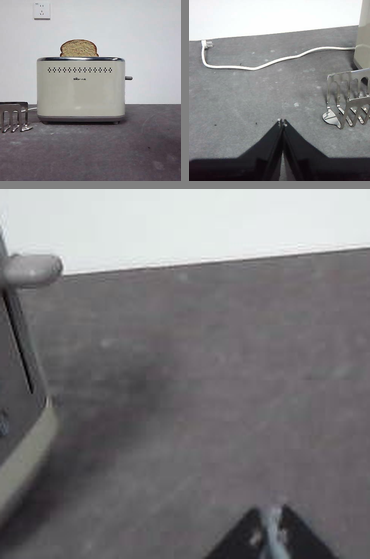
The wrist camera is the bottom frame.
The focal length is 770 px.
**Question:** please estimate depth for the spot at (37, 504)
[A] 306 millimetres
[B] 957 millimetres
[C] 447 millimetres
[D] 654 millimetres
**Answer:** [C]

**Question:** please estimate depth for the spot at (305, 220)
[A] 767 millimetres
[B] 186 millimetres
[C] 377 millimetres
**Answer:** [A]

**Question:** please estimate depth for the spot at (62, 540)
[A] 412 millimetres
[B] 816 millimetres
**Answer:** [A]

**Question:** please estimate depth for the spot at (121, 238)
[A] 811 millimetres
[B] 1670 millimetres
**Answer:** [A]

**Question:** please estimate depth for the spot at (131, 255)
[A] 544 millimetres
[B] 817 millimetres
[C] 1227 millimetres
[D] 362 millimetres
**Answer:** [B]

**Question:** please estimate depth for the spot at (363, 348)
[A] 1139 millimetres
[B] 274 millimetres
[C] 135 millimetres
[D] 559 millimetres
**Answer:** [D]

